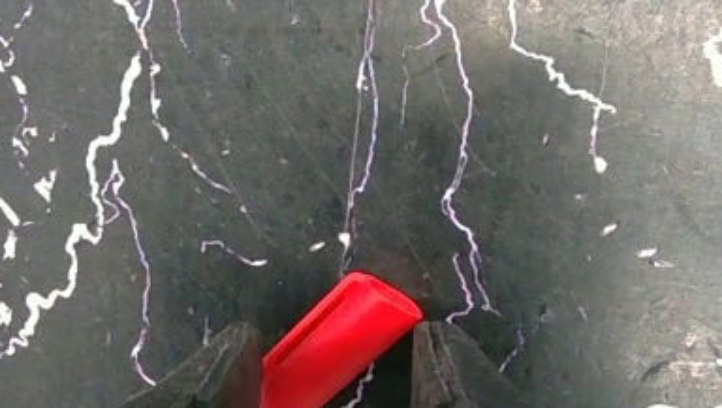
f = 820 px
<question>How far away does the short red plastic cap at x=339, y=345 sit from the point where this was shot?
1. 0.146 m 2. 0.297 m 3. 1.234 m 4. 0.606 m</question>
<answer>1. 0.146 m</answer>
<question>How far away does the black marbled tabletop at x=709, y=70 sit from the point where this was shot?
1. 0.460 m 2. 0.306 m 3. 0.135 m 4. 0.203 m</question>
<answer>3. 0.135 m</answer>
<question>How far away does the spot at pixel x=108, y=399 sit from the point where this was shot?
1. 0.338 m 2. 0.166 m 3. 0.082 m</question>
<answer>2. 0.166 m</answer>
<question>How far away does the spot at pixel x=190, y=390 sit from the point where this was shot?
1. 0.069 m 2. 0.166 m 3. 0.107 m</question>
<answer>3. 0.107 m</answer>
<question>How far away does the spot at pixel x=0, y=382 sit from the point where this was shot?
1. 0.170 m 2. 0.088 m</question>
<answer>1. 0.170 m</answer>
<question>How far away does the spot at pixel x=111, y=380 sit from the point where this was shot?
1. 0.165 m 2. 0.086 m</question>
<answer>1. 0.165 m</answer>
